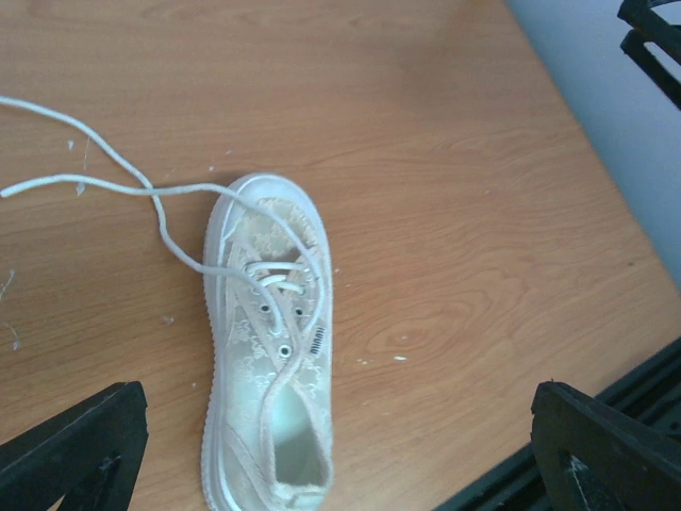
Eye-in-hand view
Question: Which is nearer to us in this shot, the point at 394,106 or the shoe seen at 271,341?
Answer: The shoe seen at 271,341

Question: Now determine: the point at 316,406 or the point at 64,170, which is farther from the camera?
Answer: The point at 64,170

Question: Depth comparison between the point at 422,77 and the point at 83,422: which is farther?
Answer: The point at 422,77

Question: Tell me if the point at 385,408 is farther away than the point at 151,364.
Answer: Yes

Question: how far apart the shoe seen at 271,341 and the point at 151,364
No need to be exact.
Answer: Around 4 inches

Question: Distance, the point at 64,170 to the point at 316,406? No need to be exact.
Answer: Around 10 inches

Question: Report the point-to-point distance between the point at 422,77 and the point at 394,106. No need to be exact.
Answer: Around 3 inches

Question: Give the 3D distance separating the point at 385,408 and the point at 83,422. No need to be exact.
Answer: Around 12 inches

